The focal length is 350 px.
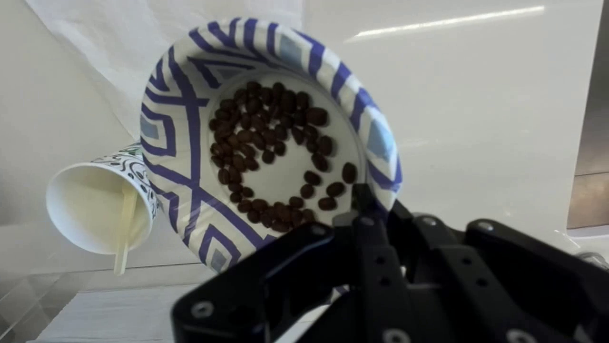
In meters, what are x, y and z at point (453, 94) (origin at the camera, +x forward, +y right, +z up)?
(0.363, 0.152, 0.081)

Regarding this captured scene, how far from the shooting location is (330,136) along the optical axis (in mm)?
180

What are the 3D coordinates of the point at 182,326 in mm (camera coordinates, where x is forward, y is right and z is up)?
(78, -28, -34)

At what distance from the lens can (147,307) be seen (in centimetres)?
43.0

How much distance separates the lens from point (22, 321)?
49.8 centimetres

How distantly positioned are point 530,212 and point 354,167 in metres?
0.344

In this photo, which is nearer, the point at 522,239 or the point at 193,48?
the point at 522,239

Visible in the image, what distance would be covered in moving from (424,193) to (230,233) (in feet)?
0.899

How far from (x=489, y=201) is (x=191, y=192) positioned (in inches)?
13.84

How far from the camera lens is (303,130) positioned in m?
0.186

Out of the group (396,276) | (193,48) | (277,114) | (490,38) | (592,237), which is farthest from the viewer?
(592,237)

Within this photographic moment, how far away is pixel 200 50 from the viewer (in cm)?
15.4

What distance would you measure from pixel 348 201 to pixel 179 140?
0.101 metres

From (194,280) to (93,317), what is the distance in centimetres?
12.2

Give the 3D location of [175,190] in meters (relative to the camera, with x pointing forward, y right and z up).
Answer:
(0.201, -0.076, -0.010)

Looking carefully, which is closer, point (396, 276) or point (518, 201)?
point (396, 276)

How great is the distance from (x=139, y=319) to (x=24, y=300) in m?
0.202

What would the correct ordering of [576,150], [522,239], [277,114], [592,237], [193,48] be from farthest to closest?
[592,237] > [576,150] > [277,114] > [193,48] > [522,239]

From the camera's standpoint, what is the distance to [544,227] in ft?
1.397

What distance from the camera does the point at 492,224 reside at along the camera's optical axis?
0.126m

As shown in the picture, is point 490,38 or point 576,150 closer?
point 490,38

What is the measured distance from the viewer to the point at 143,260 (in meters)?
0.454

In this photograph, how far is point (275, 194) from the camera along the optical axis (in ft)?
0.679
